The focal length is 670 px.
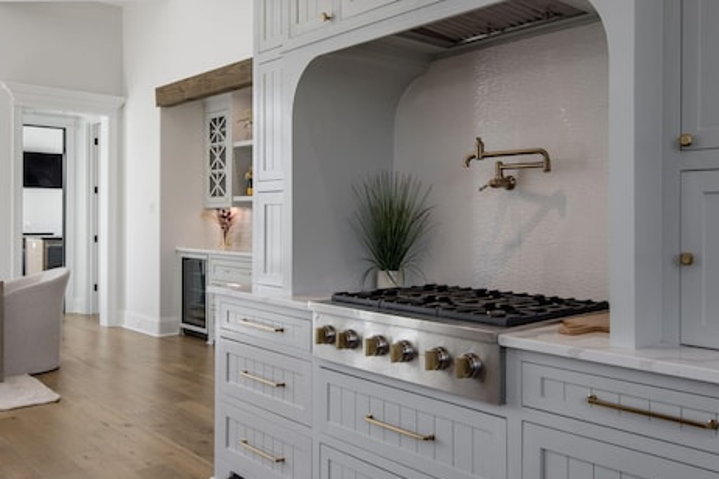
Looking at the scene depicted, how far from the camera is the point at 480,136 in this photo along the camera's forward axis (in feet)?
8.61

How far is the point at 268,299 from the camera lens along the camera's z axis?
8.90ft

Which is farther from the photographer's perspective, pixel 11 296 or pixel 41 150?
pixel 41 150

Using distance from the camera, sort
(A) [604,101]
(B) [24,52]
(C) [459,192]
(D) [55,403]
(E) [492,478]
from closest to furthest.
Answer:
(E) [492,478]
(A) [604,101]
(C) [459,192]
(D) [55,403]
(B) [24,52]

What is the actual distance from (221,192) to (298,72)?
13.6ft

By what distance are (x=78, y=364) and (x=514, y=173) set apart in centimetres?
436

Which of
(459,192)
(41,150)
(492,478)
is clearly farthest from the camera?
(41,150)

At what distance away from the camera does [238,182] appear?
6.38m

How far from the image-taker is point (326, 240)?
111 inches

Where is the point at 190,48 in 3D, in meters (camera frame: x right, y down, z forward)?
(-1.56, -1.77, 6.32)

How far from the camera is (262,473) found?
2778 mm

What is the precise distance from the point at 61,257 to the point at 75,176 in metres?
1.19

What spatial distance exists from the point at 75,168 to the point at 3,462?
5780mm

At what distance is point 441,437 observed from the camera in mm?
1996

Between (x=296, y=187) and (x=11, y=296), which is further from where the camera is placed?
(x=11, y=296)

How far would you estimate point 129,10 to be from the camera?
736 cm

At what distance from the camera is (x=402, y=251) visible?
9.26ft

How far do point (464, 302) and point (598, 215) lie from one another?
0.54 metres

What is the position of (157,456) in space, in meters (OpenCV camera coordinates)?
(-0.98, 1.07, 3.39)

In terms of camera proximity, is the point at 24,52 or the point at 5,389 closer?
the point at 5,389

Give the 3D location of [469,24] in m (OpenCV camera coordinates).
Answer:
(0.40, -0.79, 2.43)

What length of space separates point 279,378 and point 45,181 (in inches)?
336

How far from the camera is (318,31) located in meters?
2.56
